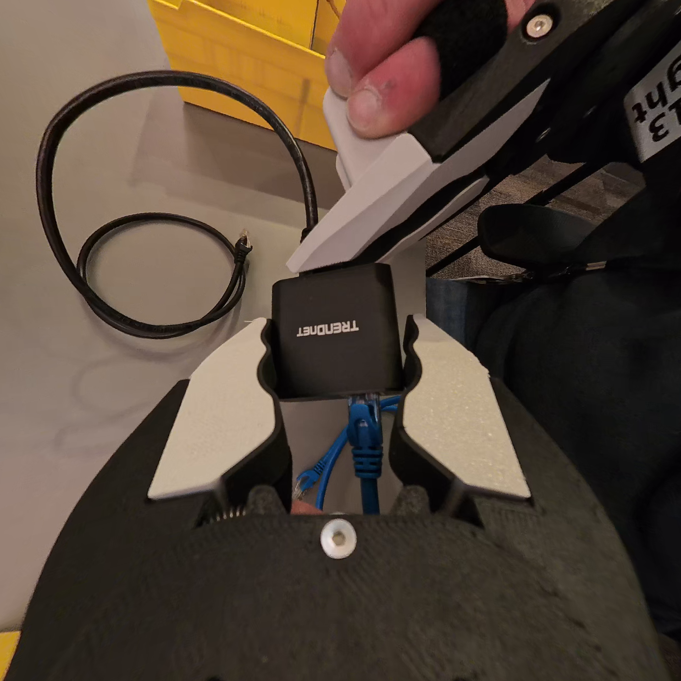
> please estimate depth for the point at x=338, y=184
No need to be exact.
About 0.36 meters.
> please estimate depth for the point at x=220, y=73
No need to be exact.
About 0.29 meters.
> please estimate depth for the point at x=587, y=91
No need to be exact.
About 0.10 meters.
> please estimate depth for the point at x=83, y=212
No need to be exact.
About 0.27 meters.
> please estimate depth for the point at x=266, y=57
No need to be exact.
About 0.27 meters.
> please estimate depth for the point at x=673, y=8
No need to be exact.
About 0.09 meters.
